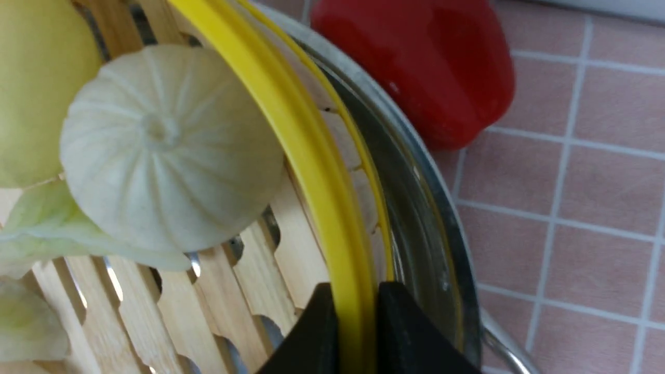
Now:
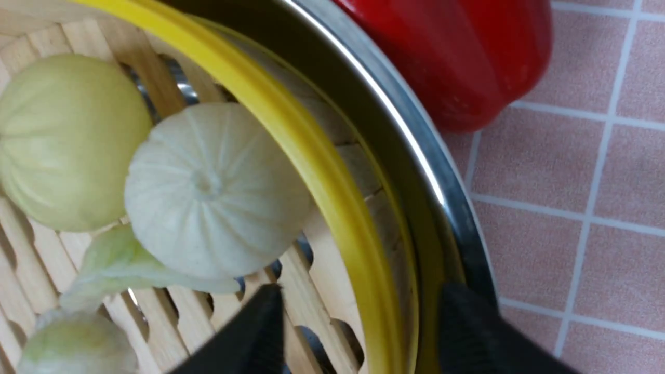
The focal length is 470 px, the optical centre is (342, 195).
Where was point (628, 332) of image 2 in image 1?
[589, 313]
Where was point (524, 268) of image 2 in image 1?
[502, 261]
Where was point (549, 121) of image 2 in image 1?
[519, 143]
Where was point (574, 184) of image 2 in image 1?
[541, 192]
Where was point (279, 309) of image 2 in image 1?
on the gripper
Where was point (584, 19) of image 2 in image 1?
[544, 64]
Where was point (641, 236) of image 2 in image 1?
[596, 233]
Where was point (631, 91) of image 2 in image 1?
[583, 119]
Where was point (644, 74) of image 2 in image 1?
[593, 105]
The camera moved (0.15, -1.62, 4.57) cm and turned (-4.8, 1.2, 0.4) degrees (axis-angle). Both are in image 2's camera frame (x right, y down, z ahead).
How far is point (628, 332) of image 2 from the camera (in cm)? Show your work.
Same point in image 1: (589, 313)
Lens distortion: small
Without the rotation = (589, 313) rotated by (4.8, -1.2, -0.4) degrees = (573, 269)
Parallax in y = 269 - 332 = -63 px
Pixels from centre = 269 - 195 = 74 px
Depth = (focal length * move down - pixels from centre * move ahead) / parallax = (470 * (-1.62) - 74 * 4.57) / (-63) = (-761.4 - 338.18) / (-63) = -1099.58 / (-63) = 17.5 cm
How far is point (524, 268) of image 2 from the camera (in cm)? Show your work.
Same point in image 1: (502, 261)
Lens distortion: small
Without the rotation = (502, 261) rotated by (4.8, -1.2, -0.4) degrees = (490, 220)
Parallax in y = 220 - 268 = -48 px
Pixels from centre = 220 - 195 = 25 px
Depth = (focal length * move down - pixels from centre * move ahead) / parallax = (470 * (-1.62) - 25 * 4.57) / (-48) = (-761.4 - 114.25) / (-48) = -875.65 / (-48) = 18.2 cm
